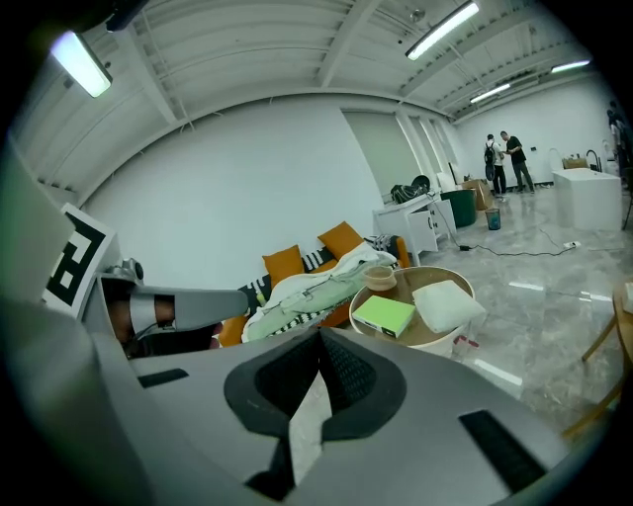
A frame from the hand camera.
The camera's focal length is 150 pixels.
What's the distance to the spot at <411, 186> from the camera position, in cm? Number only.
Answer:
165.8
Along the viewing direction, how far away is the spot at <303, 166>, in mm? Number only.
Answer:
1599
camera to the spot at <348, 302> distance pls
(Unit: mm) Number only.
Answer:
1082
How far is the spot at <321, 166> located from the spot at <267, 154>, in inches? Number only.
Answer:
26.0
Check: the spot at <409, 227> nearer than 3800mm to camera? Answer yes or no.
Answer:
yes
